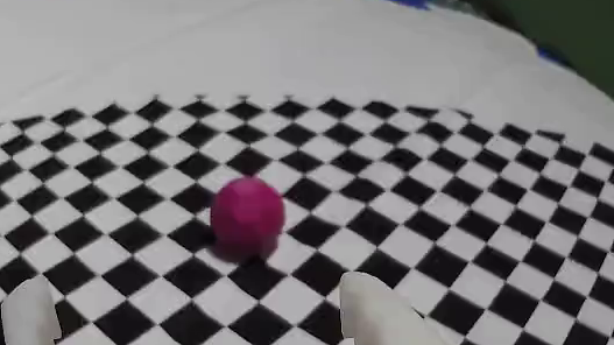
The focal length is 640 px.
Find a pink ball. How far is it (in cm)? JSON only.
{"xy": [247, 211], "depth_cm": 27.2}
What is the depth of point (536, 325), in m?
0.258
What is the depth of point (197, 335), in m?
0.251
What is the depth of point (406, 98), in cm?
41.2
